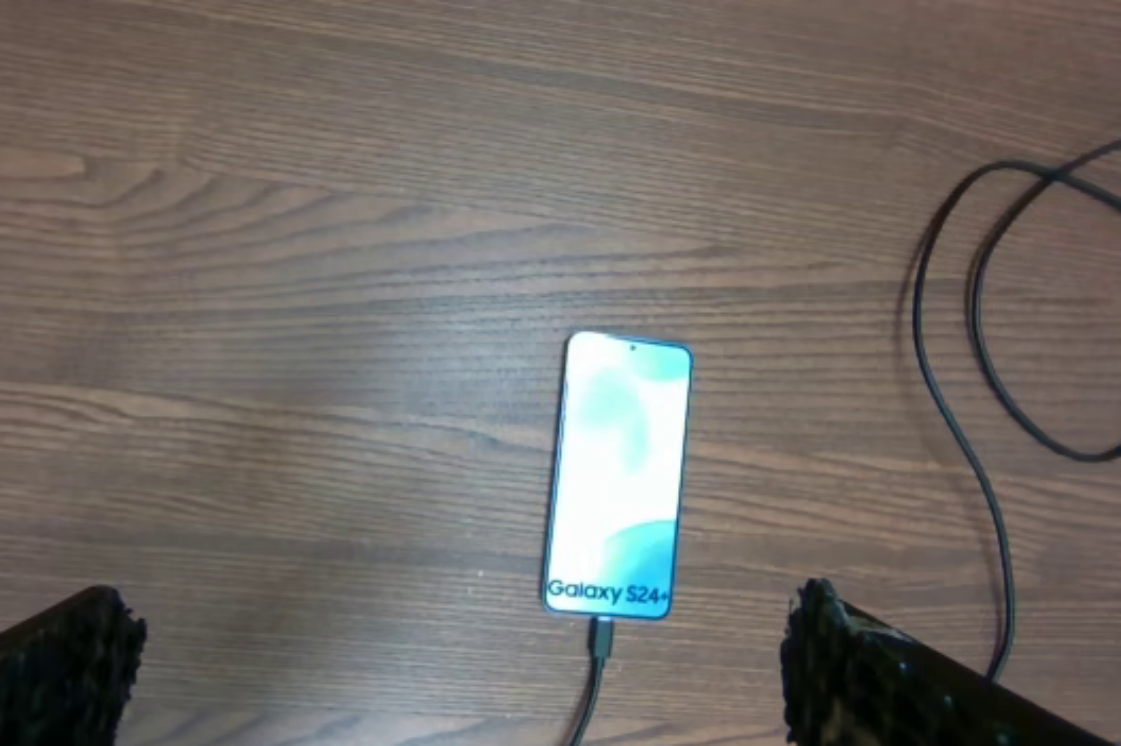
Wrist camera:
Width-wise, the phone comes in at 74 millimeters.
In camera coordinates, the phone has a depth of 400 millimeters.
